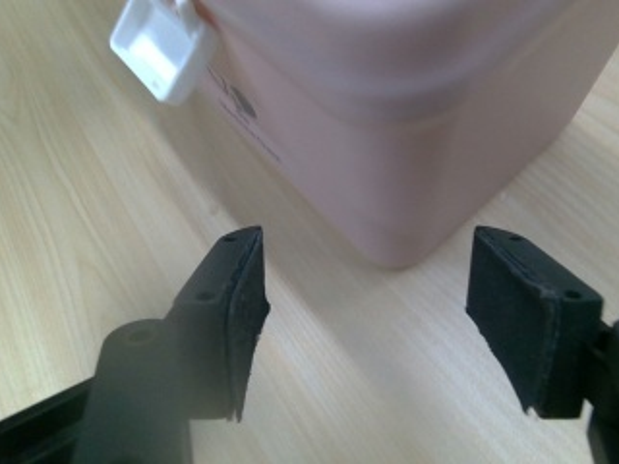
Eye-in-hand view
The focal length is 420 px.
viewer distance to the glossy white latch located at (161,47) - 15 cm.
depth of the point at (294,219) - 24 cm.
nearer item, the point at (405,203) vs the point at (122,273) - The point at (405,203).
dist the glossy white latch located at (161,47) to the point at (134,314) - 14 cm.
